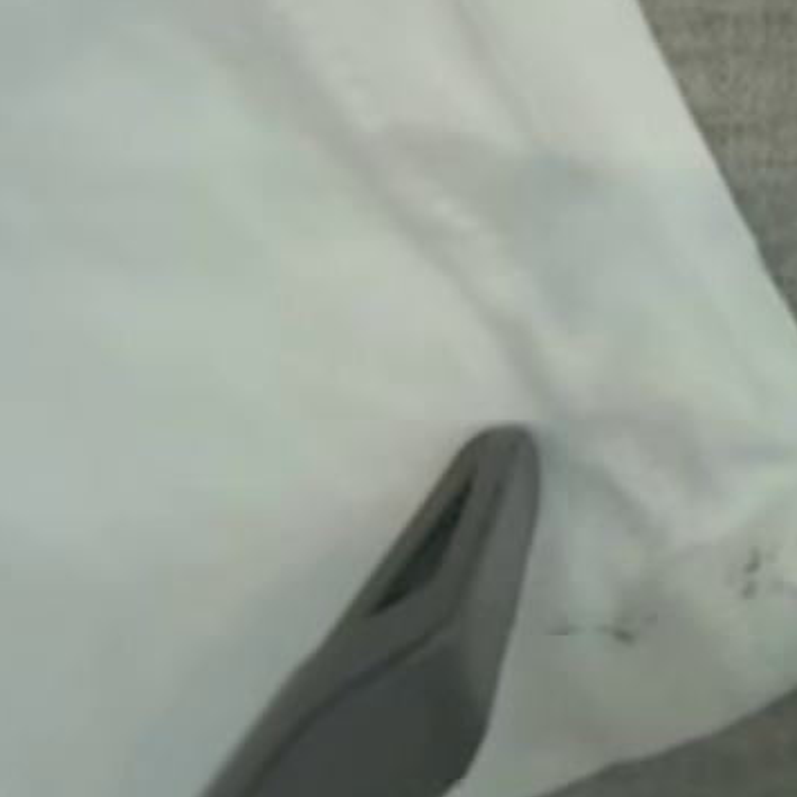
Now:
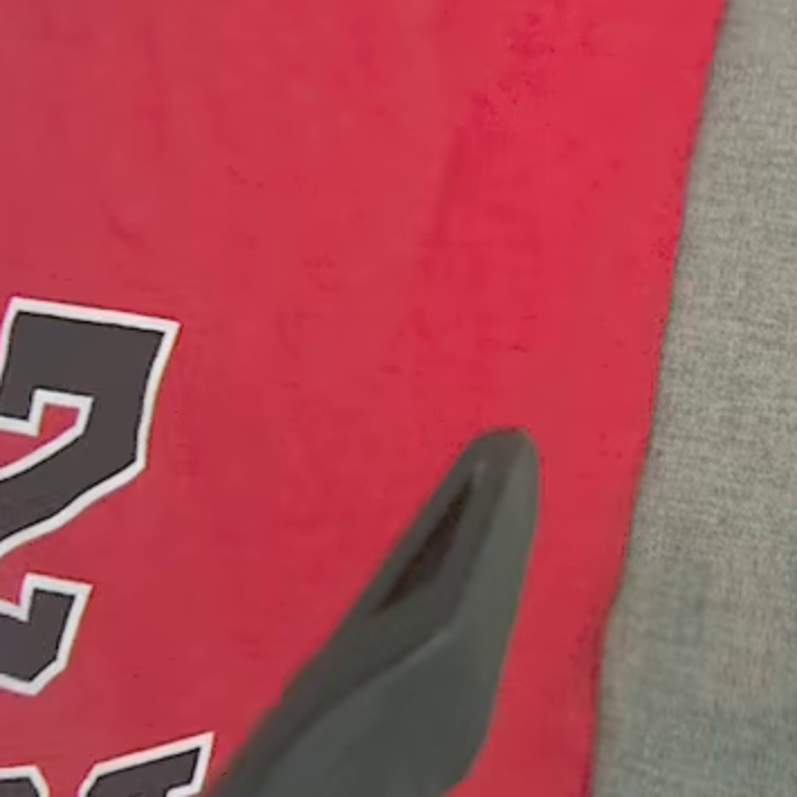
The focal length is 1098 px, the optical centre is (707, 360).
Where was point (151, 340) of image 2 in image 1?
out of view
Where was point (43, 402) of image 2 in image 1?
out of view
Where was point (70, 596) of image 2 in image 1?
out of view
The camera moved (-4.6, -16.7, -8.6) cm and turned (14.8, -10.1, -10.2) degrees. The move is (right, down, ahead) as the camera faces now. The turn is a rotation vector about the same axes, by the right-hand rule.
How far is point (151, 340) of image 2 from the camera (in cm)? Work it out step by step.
Match in image 1: out of view, so can't triangulate
Estimated depth ~ 23.0 cm
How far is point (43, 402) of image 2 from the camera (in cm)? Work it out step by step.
Match in image 1: out of view, so can't triangulate
Estimated depth ~ 23.2 cm
